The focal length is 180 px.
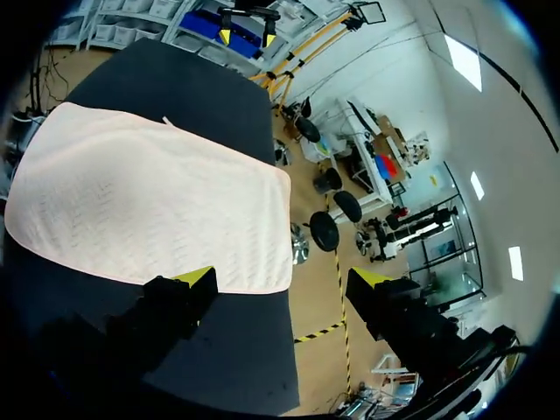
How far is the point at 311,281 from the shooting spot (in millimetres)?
1478

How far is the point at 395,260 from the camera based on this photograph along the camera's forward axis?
3.090 meters

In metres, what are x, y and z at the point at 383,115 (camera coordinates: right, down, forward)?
(1.532, -1.421, 2.289)

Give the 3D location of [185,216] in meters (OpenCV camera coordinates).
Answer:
(-0.184, 0.016, 0.310)

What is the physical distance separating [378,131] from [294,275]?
186.1 cm

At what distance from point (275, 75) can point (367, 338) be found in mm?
2991

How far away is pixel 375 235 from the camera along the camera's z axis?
2.518 metres

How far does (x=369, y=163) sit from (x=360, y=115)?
24.98 inches

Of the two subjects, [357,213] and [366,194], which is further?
[366,194]

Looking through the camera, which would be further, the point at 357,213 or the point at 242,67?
the point at 242,67

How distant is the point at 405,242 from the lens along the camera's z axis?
7.513 feet

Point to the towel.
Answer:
[149, 206]

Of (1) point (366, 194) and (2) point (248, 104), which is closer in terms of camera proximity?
(2) point (248, 104)

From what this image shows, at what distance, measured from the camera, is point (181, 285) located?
0.222 feet

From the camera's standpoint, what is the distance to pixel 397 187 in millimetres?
3247

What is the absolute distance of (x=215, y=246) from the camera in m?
0.329

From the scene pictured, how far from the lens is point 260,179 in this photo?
47.3 cm

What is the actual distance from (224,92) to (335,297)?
1.798 metres
